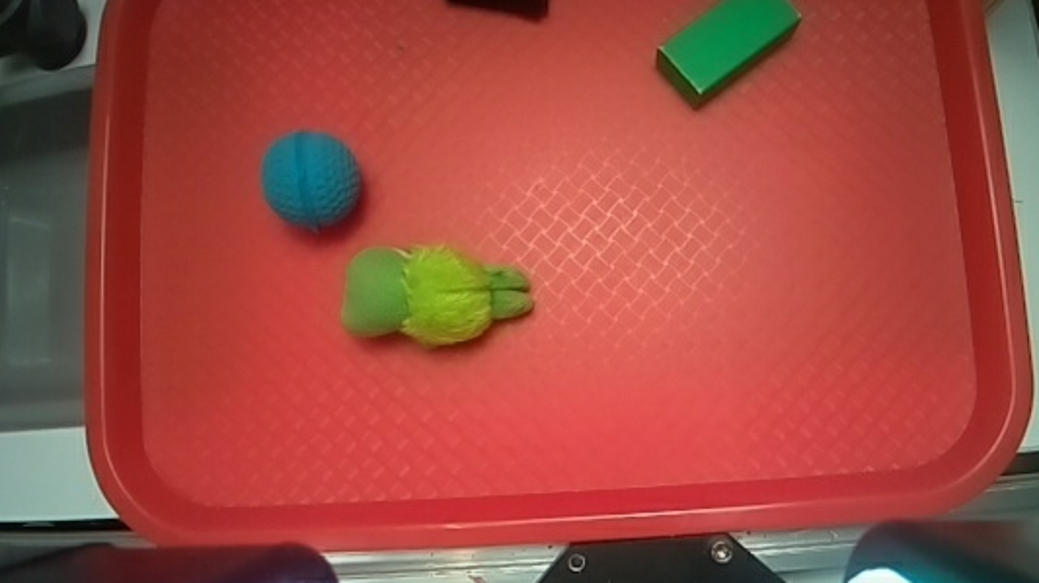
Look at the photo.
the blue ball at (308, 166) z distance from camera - 255 mm
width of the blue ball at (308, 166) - 38 mm
